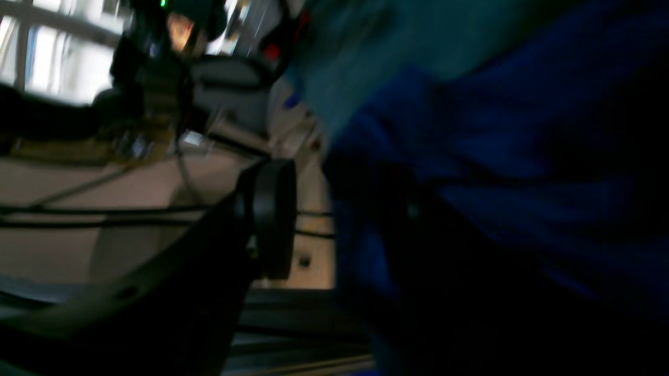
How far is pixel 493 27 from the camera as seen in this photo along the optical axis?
0.535 ft

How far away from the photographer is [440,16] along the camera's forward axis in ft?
0.650

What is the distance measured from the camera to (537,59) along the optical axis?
0.130m

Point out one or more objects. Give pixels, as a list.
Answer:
- blue t-shirt [496, 157]

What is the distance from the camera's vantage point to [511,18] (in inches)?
6.09

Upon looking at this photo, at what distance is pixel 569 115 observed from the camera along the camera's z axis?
0.390 ft

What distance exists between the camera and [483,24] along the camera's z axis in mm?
168

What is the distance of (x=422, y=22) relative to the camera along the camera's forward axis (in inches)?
8.37
